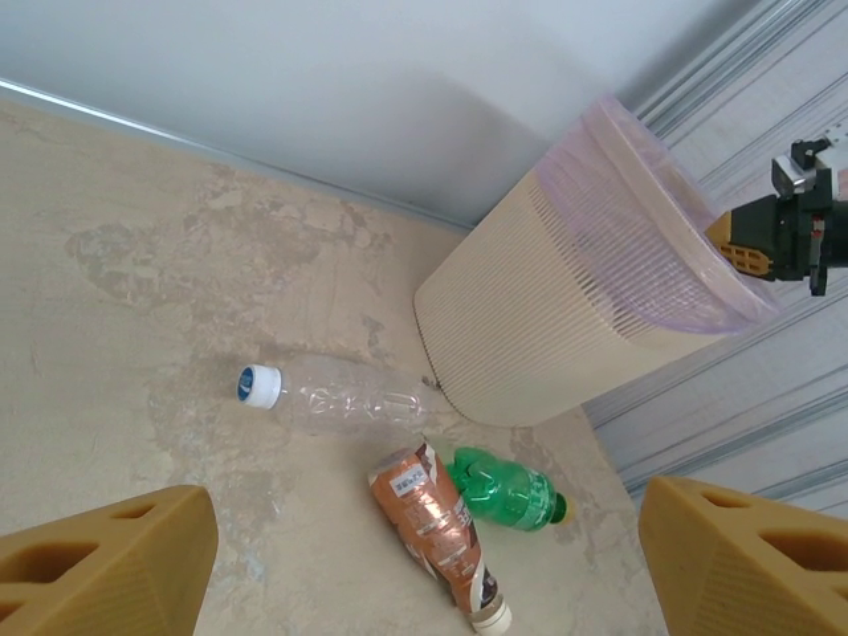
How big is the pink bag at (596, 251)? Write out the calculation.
Real size ≈ 36.3 cm
Endpoints: (422, 335), (705, 199)
Size in the image = sqrt((705 - 422)^2 + (335 - 199)^2) = 314 px
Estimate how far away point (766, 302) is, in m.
0.427
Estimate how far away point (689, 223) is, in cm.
39.4
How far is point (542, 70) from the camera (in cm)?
73.9
